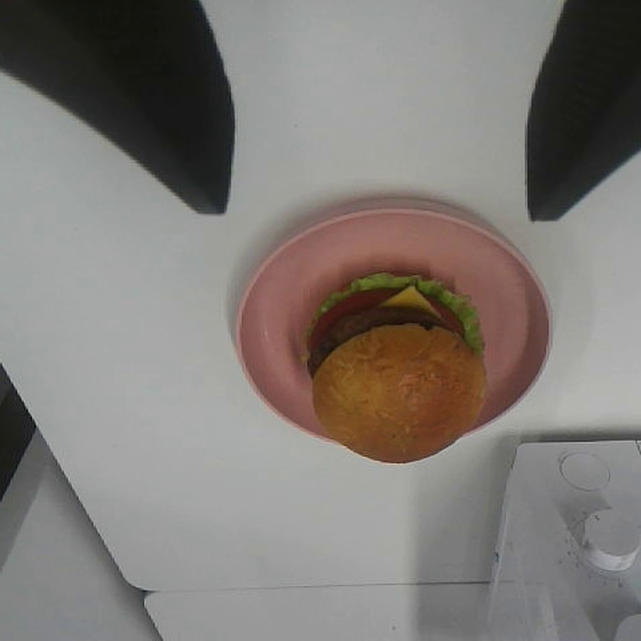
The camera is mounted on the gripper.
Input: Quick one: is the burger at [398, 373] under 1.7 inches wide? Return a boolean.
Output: false
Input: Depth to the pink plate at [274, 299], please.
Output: 17.1 inches
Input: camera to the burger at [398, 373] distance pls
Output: 14.4 inches
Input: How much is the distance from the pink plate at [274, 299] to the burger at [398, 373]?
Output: 4.5 inches
